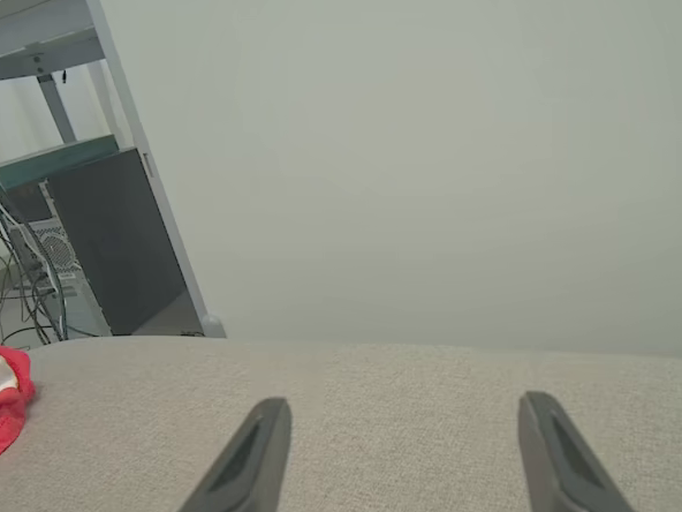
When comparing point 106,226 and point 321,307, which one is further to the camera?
point 106,226

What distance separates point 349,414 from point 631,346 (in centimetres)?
43.2

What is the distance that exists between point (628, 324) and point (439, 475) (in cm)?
44.8

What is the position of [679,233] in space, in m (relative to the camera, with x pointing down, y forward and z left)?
(-0.025, 0.559, -0.342)

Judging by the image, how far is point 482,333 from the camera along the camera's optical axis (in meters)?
0.708

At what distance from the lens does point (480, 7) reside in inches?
23.25

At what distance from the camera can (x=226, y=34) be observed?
74.2 cm

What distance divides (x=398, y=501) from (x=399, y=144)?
1.620 feet

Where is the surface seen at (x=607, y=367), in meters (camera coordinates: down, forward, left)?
(0.070, 0.347, -0.172)

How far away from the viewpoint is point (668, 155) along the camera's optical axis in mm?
545

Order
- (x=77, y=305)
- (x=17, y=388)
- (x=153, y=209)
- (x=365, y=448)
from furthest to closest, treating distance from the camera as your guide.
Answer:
(x=153, y=209)
(x=77, y=305)
(x=17, y=388)
(x=365, y=448)

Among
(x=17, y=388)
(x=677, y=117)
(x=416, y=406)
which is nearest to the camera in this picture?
(x=416, y=406)

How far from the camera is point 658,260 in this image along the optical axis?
57.7 cm

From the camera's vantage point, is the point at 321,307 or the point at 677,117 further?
the point at 321,307

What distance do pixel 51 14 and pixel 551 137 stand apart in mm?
748

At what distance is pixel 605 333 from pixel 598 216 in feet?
0.456

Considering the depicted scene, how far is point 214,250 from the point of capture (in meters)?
0.885

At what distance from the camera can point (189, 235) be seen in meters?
0.899

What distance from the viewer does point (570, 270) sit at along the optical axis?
24.65 inches

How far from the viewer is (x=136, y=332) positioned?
1664mm

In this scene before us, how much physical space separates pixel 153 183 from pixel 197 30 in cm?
23.3

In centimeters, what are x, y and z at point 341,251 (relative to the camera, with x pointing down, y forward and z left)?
(-0.3, 77.1, -0.1)

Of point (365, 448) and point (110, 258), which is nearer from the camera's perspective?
point (365, 448)
